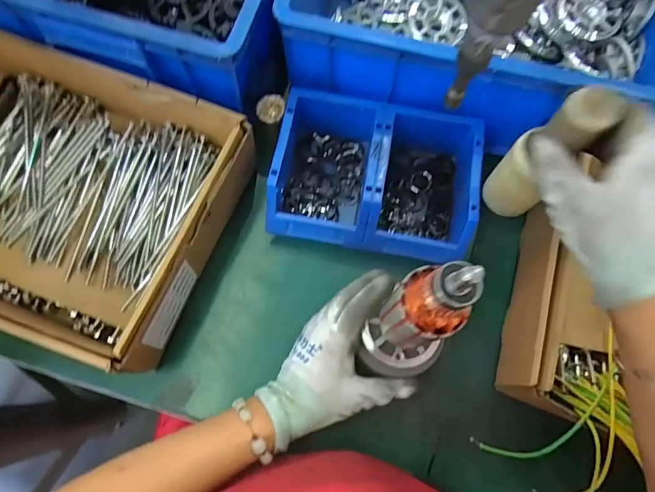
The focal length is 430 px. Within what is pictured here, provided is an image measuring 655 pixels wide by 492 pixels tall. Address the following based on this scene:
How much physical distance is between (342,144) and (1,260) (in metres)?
0.379

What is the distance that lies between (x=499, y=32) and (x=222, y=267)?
1.173ft

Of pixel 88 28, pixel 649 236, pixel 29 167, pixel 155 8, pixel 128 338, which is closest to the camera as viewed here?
pixel 649 236

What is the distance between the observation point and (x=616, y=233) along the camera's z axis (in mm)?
271

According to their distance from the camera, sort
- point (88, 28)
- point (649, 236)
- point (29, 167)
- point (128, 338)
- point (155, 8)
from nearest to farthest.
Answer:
point (649, 236) < point (128, 338) < point (88, 28) < point (29, 167) < point (155, 8)

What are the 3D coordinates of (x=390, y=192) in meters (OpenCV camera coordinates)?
(0.073, -0.062, 0.504)

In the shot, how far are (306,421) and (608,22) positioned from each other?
538mm

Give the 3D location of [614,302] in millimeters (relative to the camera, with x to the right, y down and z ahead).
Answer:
(186, 36, 279)

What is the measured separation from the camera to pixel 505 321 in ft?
1.522

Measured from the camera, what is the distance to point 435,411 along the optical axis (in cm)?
43.9

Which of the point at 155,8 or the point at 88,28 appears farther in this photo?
the point at 155,8

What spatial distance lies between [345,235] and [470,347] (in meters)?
0.180

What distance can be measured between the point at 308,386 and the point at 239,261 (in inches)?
7.06

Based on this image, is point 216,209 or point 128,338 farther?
point 216,209

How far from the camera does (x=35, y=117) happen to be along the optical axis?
48.1cm

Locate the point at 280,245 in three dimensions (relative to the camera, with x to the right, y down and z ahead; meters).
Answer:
(-0.054, 0.000, 0.498)

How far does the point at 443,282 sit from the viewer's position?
0.241m

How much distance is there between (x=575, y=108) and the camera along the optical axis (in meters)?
0.275

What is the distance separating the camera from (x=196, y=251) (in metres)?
0.428

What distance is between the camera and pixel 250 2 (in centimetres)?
40.7

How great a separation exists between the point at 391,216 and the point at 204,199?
21.2 centimetres

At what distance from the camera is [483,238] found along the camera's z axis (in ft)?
1.598

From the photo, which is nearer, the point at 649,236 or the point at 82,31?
the point at 649,236
